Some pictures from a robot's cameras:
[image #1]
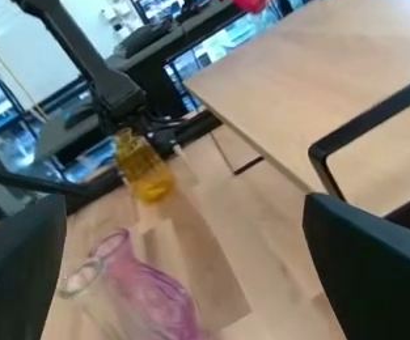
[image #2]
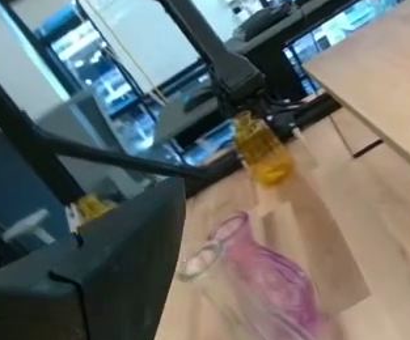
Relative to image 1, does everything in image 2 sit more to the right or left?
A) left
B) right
B
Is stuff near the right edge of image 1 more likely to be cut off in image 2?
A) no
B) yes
B
